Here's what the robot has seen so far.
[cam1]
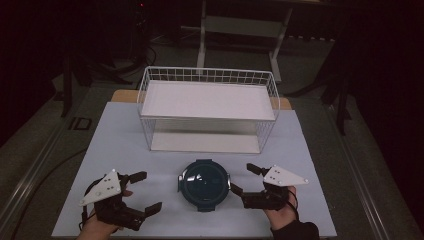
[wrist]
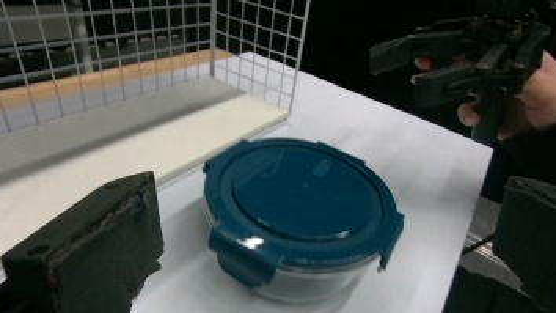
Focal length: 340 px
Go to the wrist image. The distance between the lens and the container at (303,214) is 24 cm.
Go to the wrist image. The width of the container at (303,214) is 14 cm.
